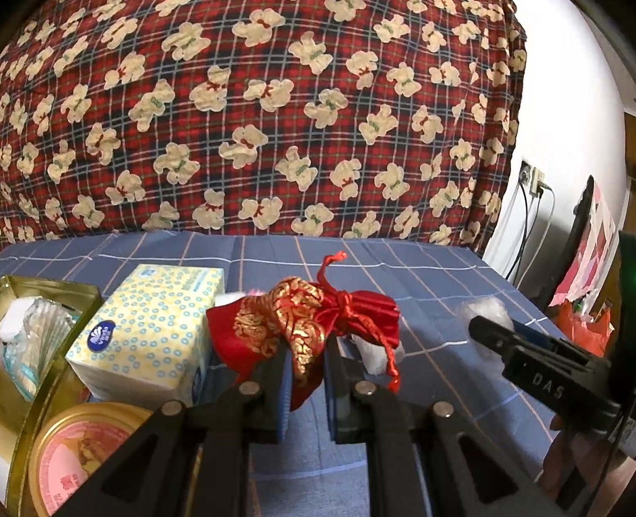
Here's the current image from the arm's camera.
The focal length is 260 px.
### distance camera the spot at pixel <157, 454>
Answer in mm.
Roughly 39 mm from the viewpoint.

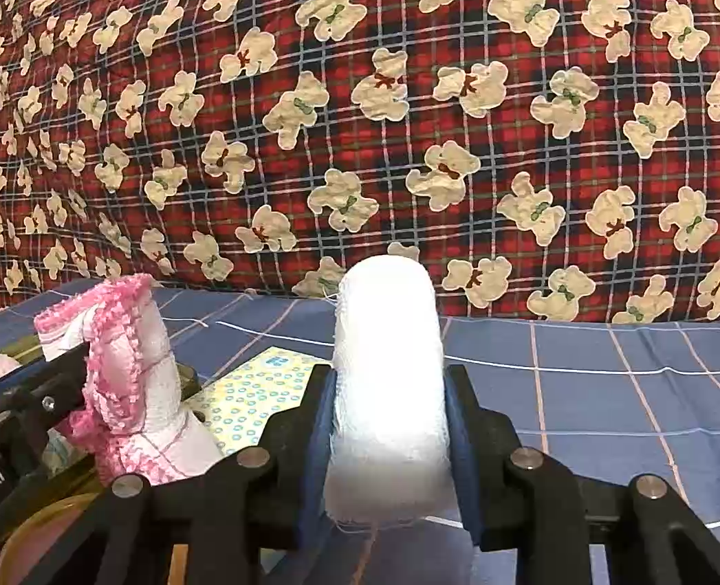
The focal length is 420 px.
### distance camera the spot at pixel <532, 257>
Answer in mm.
Roughly 426 mm from the viewpoint.

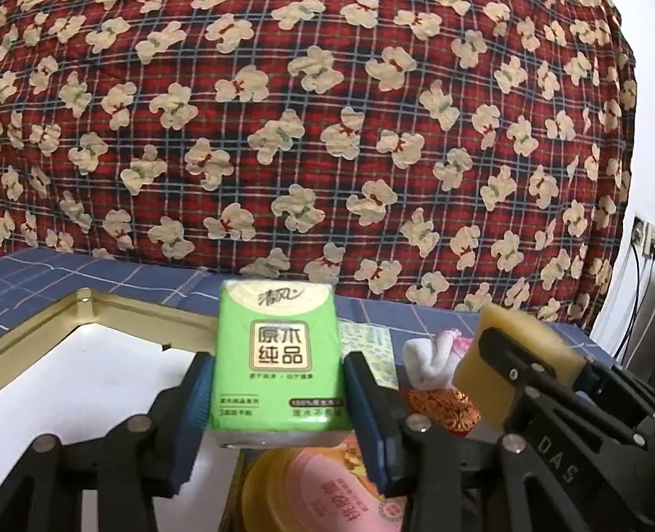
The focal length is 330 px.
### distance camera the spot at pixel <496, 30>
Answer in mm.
Roughly 407 mm from the viewpoint.

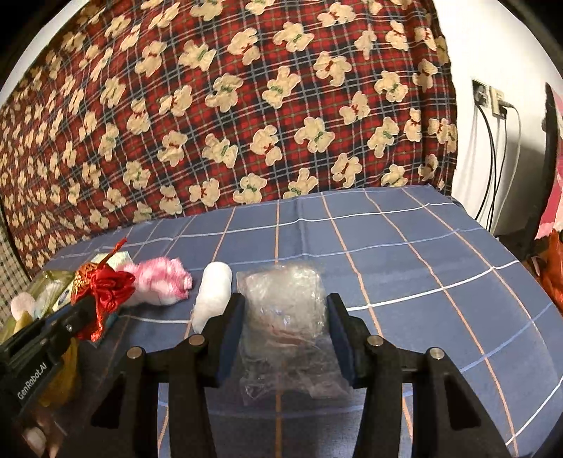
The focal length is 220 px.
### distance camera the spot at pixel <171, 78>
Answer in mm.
Roughly 278 mm from the viewpoint.

